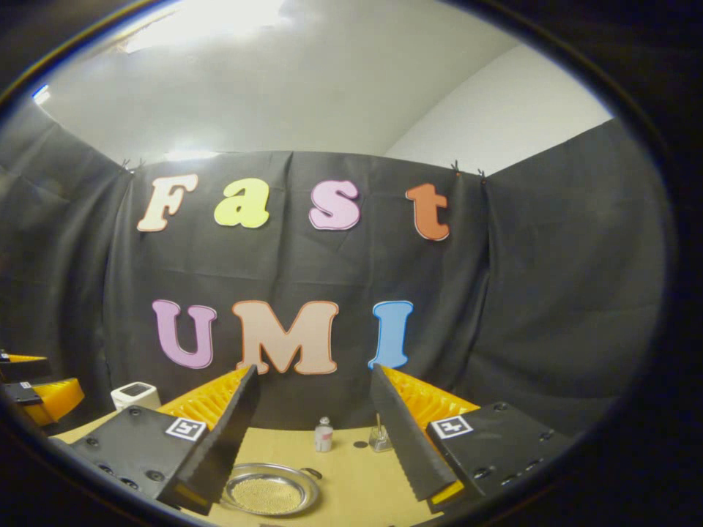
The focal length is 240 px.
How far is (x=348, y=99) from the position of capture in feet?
4.790

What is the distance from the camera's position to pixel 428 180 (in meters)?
1.070

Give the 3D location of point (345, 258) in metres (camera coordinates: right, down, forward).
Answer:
(-0.022, -0.020, 0.871)

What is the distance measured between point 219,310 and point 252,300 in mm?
135

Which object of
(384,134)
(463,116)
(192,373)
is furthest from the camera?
(384,134)

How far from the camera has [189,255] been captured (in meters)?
0.703

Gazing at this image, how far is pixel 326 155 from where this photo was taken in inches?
39.22

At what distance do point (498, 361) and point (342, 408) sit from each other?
0.658 metres

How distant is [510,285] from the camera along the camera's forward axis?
0.821 metres

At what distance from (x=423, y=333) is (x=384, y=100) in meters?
1.901

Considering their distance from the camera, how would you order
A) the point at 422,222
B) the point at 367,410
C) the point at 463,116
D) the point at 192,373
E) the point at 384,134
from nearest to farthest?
the point at 192,373, the point at 367,410, the point at 422,222, the point at 463,116, the point at 384,134

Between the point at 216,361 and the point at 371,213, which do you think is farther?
the point at 371,213

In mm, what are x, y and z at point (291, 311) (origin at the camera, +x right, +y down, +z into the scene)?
(-204, 190, 781)

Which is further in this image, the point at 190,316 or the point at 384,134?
the point at 384,134

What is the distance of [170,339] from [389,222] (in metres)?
1.003

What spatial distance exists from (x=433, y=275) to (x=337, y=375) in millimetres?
587

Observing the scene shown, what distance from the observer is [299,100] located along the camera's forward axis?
1.407 metres

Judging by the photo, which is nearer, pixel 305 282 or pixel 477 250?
pixel 305 282

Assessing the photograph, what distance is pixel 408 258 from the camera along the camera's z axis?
0.919 m

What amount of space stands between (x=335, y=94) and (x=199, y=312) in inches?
74.69

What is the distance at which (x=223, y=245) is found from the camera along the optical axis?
0.766 metres

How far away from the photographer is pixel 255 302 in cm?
75.6

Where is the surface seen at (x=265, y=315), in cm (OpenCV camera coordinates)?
(-29.3, 20.6, 75.3)
